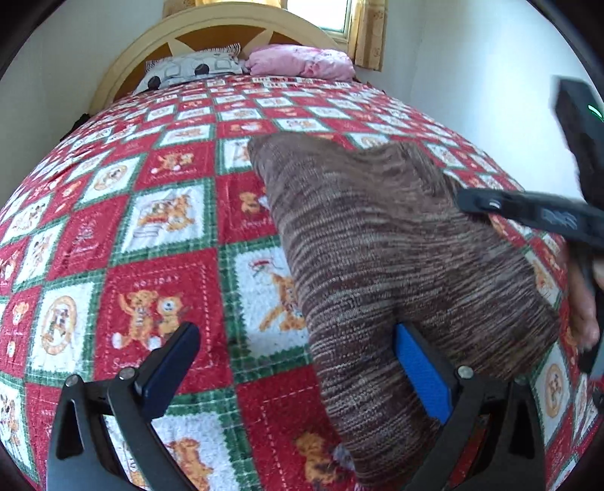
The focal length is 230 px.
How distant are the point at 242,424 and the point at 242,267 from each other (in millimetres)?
97

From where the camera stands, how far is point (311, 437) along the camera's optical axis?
90mm

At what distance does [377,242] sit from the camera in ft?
0.368

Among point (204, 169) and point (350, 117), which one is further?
point (350, 117)

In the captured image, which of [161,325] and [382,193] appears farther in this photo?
[382,193]

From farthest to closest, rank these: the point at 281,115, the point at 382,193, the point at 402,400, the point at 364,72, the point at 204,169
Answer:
the point at 364,72 > the point at 281,115 > the point at 204,169 > the point at 382,193 > the point at 402,400

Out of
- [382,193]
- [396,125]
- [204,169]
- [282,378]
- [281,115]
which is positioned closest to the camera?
[282,378]

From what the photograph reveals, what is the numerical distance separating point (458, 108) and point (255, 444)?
1960 millimetres

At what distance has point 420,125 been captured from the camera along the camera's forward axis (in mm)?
504

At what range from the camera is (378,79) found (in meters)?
1.335

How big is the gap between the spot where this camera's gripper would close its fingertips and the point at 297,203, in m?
0.066

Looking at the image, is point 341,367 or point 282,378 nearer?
point 341,367

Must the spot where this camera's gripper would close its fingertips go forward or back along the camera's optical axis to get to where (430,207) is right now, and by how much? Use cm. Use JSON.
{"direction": "forward", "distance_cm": 2.6}

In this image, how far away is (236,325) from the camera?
0.416 feet

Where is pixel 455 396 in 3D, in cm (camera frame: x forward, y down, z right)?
(5.2, 4.6, 5.3)

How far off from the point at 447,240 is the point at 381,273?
0.238 feet

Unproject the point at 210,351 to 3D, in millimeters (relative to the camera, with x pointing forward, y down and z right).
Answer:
(115, 52, -47)

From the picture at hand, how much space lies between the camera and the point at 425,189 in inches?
6.95

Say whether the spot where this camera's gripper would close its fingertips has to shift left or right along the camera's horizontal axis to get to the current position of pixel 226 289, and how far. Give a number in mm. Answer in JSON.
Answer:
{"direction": "left", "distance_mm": 43}

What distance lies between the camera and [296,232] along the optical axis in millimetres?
124

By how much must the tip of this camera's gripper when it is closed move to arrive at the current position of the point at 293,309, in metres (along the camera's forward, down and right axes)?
(0.007, -0.004, -0.001)

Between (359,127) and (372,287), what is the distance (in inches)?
15.28

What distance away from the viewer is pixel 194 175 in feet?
0.702

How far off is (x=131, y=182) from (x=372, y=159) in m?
0.261

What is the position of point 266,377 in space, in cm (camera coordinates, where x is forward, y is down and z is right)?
(11.0, 6.3, -1.5)

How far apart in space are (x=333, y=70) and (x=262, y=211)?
46.18 inches

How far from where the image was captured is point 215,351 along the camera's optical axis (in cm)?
11.5
